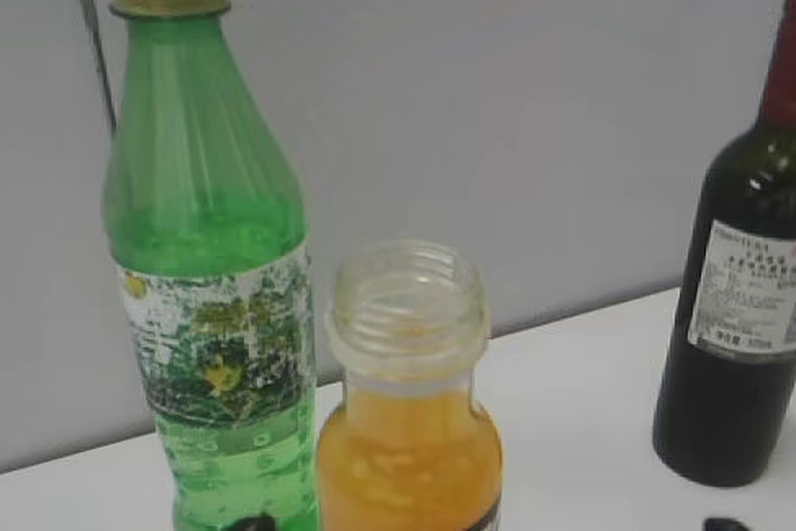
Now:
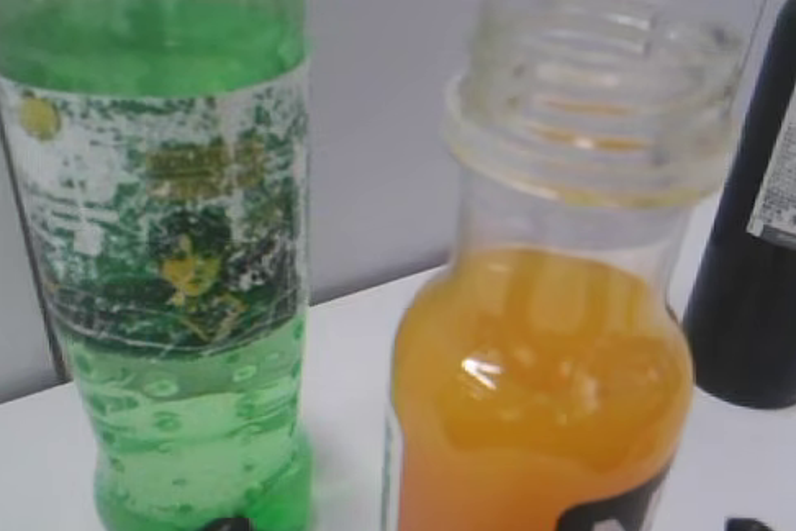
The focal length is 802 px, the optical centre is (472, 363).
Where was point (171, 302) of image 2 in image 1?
[211, 394]
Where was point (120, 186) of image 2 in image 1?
[179, 325]
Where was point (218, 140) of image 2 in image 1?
[237, 299]
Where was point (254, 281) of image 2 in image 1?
[266, 381]
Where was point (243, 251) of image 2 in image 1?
[257, 363]
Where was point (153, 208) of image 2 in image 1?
[199, 339]
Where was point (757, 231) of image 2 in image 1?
[694, 341]
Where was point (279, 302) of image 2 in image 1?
[285, 393]
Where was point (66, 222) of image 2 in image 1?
[150, 344]
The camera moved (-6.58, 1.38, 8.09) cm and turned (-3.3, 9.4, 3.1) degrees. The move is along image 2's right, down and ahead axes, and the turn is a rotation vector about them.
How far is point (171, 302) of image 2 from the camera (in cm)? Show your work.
Match in image 1: (211, 394)
Lens distortion: small
With the camera's turn undone = (211, 394) rotated by (3.3, -9.4, -3.1) degrees = (57, 367)
Disparity in x = 57 − 171 = -114 px
Pixels from centre = 57 − 472 = -415 px
Depth = (focal length × move right − pixels from centre × move ahead) ÷ disparity = (802 × (-6.58) − (-415) × 8.09) ÷ (-114) = (-5277.16 − (-3357.35)) ÷ (-114) = -1919.81 ÷ (-114) = 16.8 cm
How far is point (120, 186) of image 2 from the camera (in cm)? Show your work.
Match in image 1: (179, 325)
Lens distortion: small
With the camera's turn undone = (179, 325) rotated by (3.3, -9.4, -3.1) degrees = (14, 295)
Disparity in y = 295 − 186 = 109 px
Pixels from centre = 295 − 363 = -68 px
Depth = (focal length × move down − pixels from centre × move ahead) ÷ disparity = (802 × 1.38 − (-68) × 8.09) ÷ 109 = (1106.76 − (-550.12)) ÷ 109 = 1656.88 ÷ 109 = 15.2 cm
